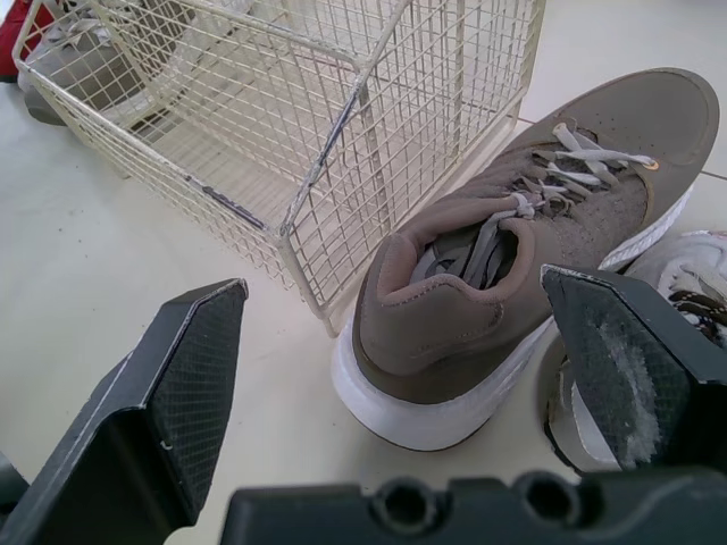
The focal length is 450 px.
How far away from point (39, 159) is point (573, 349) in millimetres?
473

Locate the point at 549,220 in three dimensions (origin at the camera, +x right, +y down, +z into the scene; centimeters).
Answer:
(7.1, -2.1, 17.0)

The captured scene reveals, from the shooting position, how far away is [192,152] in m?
0.372

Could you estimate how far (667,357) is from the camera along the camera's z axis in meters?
0.062

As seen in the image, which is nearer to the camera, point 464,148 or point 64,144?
point 464,148

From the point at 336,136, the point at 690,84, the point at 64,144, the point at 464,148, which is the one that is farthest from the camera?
the point at 64,144

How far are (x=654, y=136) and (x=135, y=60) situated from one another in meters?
0.375

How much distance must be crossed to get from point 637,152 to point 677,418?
171 mm

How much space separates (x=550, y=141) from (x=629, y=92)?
0.053 m

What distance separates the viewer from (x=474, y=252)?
164 millimetres

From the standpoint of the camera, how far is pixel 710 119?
0.199 metres

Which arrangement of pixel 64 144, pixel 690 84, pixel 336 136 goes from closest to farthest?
pixel 336 136 → pixel 690 84 → pixel 64 144

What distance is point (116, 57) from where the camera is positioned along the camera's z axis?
354 mm

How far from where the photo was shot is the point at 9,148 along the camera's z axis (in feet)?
1.355

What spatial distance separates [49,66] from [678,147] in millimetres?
439

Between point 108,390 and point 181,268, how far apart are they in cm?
26.2

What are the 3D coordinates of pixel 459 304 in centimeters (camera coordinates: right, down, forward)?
(2.9, 0.9, 13.8)

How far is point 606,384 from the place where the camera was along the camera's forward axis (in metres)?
0.078

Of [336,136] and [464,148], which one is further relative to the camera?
[464,148]

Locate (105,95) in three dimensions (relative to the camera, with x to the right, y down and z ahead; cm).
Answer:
(-20.9, -14.4, 35.2)

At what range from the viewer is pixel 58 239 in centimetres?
34.0

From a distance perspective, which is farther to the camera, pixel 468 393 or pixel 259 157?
pixel 259 157

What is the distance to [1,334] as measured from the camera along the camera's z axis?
29.7 cm
